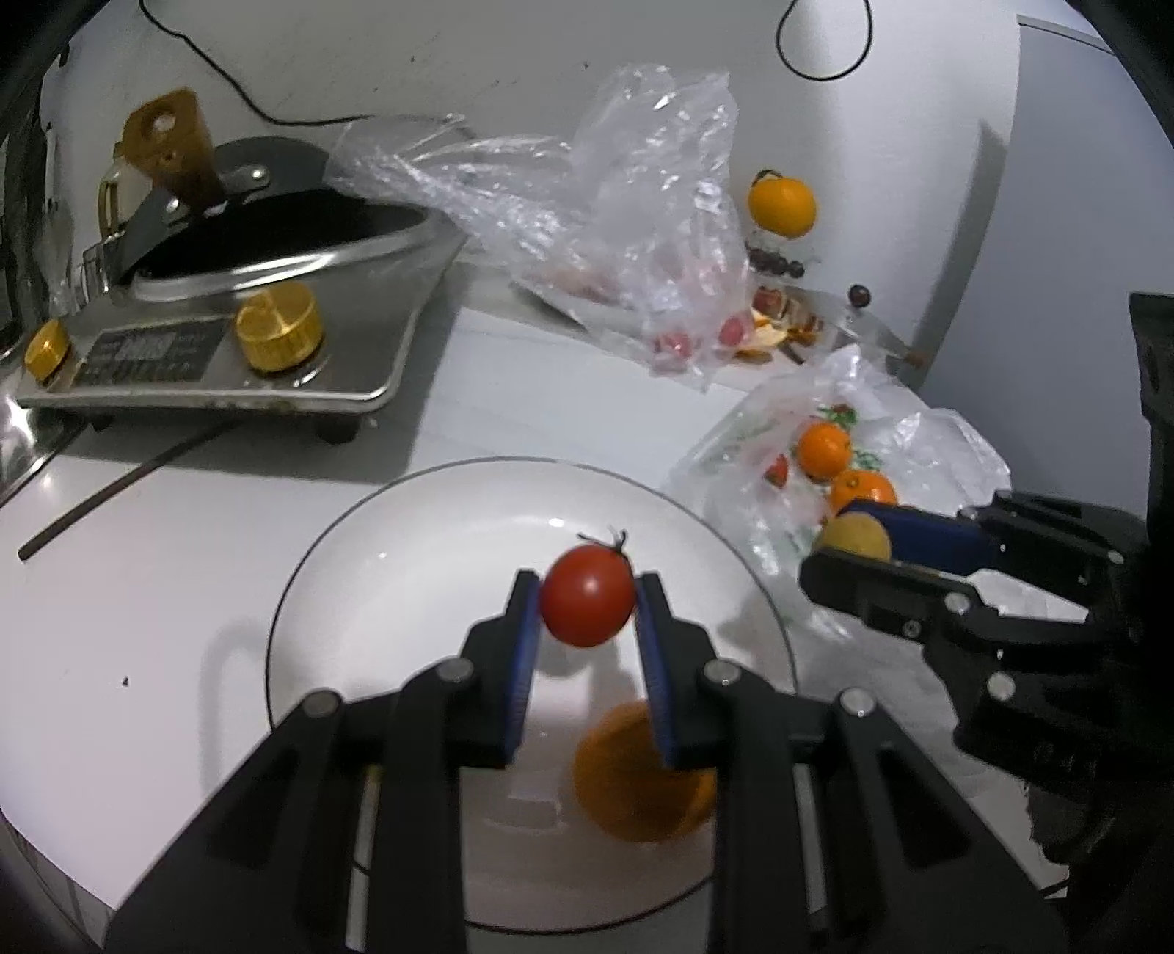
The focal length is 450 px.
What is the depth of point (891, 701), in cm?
15.8
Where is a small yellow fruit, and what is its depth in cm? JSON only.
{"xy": [780, 203], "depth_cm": 46.5}
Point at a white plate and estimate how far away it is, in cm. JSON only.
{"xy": [389, 591], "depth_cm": 15.5}
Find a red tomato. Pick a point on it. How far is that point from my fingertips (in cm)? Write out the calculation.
Where the fingertips would meet: at (583, 591), depth ≈ 13.1 cm
Red tomato: at (588, 588), depth ≈ 10.7 cm
Forward = object depth - fingertip depth = 10.7 - 13.1 = -2.4 cm
Right of the fingertips ≈ 0.1 cm
Down from the fingertips ≈ -0.7 cm
Total distance = sqrt(forward^2 + right^2 + down^2) = sqrt((-2.4)^2 + 0.1^2 + (-0.7)^2) = 2.5 cm
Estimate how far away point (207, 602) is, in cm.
13.7
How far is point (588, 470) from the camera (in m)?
0.196
